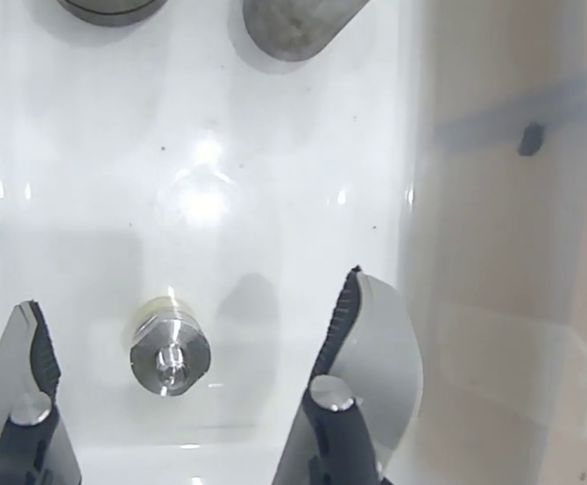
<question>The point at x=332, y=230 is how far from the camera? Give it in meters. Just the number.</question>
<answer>0.184</answer>
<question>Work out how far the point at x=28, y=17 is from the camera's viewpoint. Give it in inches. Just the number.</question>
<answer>5.6</answer>
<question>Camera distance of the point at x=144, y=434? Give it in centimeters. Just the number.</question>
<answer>16.2</answer>
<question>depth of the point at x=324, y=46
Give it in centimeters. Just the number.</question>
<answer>17.2</answer>
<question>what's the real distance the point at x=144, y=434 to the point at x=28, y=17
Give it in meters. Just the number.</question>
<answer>0.169</answer>
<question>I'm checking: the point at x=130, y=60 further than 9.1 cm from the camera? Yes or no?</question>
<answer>Yes</answer>
